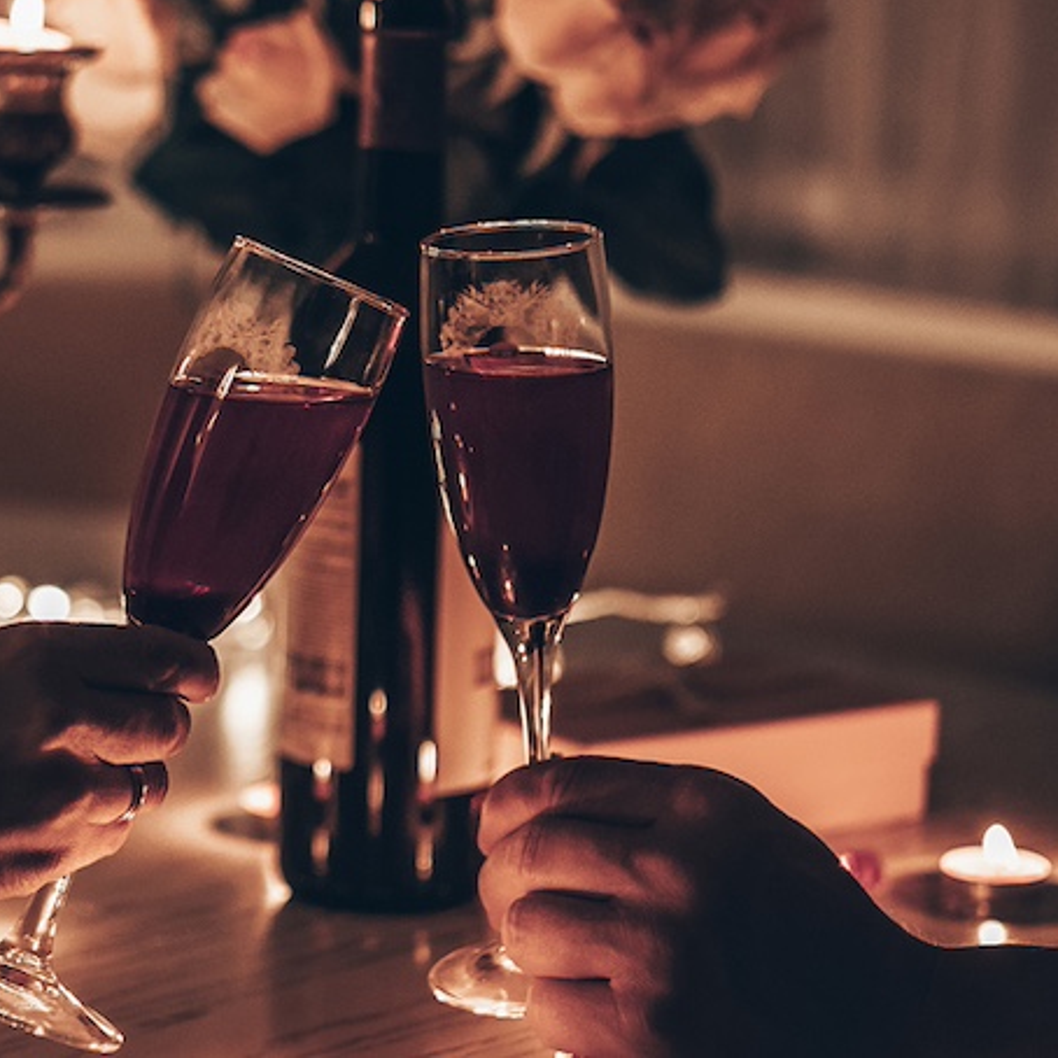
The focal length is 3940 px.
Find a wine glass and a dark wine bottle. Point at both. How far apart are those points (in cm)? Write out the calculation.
Wine glass: at (520, 464), depth ≈ 107.4 cm
Dark wine bottle: at (390, 532), depth ≈ 117.0 cm
Offset across the image ≈ 3.6 cm
Depth offset = 117.0 − 107.4 = 9.6 cm
Distance = √(offset across the image² + depth offset²) = √(3.6² + 9.6²) = 10.3 cm
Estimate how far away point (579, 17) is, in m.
1.219
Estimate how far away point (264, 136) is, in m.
1.250
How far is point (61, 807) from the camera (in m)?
1.062
